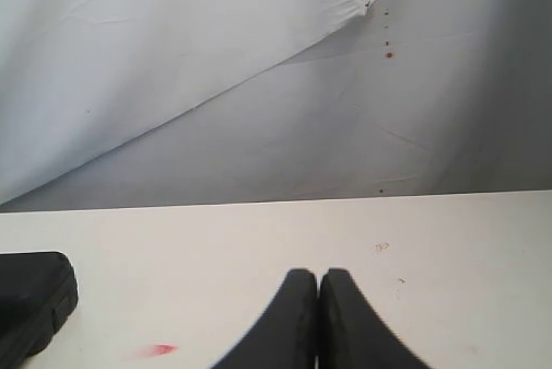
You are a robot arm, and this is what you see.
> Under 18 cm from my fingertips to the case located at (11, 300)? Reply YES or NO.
NO
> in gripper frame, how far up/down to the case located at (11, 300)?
17.0 cm down
